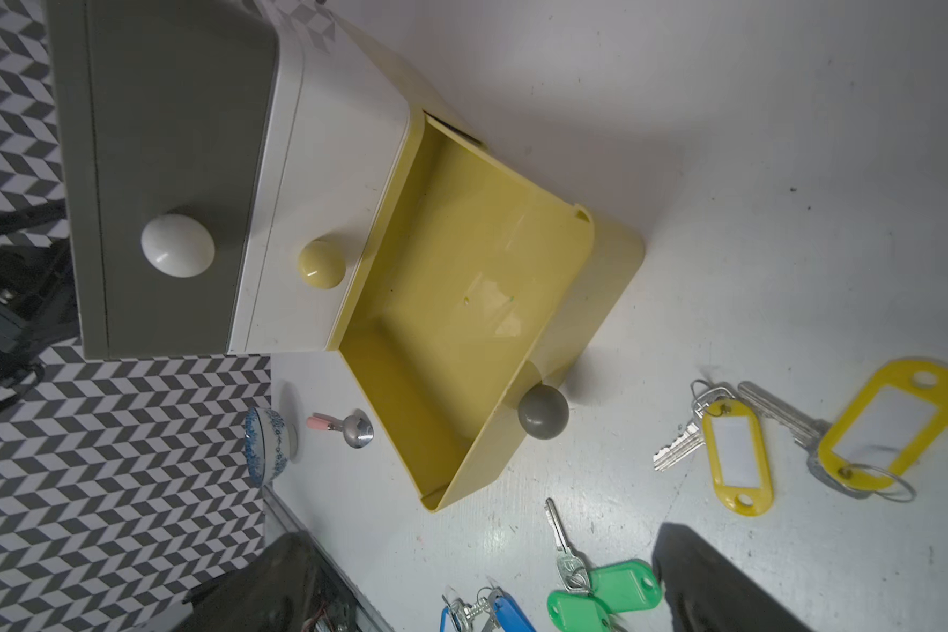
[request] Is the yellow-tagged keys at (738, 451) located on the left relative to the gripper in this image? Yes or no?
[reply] no
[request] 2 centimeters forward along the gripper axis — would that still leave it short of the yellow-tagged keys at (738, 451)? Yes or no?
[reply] yes
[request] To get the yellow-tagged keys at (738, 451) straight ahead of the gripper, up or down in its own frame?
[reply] down
